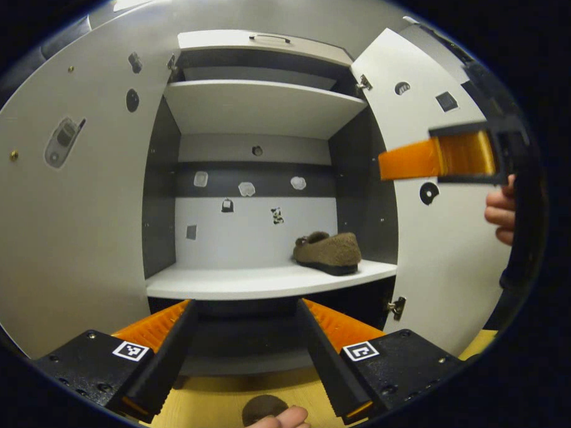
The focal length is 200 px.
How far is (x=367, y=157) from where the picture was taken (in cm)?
43.9

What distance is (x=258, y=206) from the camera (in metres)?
0.544

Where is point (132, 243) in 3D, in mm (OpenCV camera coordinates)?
(-190, 43, 195)

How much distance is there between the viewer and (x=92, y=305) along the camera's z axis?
0.310 ft

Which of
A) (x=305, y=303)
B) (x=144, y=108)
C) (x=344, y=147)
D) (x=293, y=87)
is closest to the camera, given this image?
(x=305, y=303)

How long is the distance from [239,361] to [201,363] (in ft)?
0.250

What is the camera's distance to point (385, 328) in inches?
12.61

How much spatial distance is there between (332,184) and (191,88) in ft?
1.600

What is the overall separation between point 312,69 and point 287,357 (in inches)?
31.68

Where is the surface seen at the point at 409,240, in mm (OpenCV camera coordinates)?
(233, 53, 316)

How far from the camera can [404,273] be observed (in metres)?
0.315

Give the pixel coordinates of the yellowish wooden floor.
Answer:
[223, 402]

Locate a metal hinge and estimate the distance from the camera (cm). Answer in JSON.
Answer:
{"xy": [396, 307], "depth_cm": 31.3}

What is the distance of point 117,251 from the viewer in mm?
158

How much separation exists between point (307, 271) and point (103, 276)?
351 mm

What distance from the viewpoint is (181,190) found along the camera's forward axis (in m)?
0.490

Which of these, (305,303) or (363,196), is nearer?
(305,303)

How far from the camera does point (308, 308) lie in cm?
13.2

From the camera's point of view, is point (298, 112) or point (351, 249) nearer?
point (351, 249)
